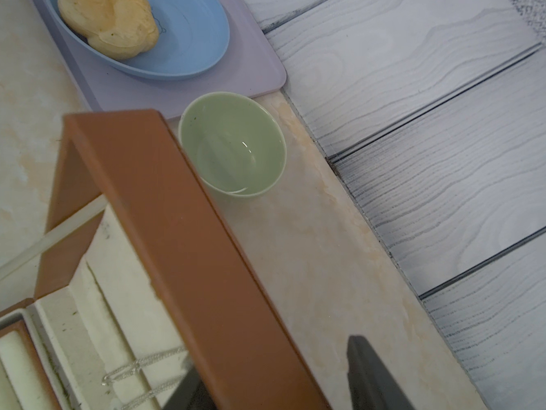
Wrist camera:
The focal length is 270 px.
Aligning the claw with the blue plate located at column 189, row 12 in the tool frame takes 0.136 meters left and 0.118 meters up.
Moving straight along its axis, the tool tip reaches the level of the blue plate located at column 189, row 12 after 0.375 meters.
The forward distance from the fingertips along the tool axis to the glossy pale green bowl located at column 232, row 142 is 0.239 meters.
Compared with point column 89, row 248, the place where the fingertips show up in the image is lower.
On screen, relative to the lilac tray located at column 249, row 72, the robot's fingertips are lower.
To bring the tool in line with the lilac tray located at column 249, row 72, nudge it left.
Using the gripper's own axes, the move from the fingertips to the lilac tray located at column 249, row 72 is 0.054 meters left, 0.048 meters up and 0.355 meters forward.
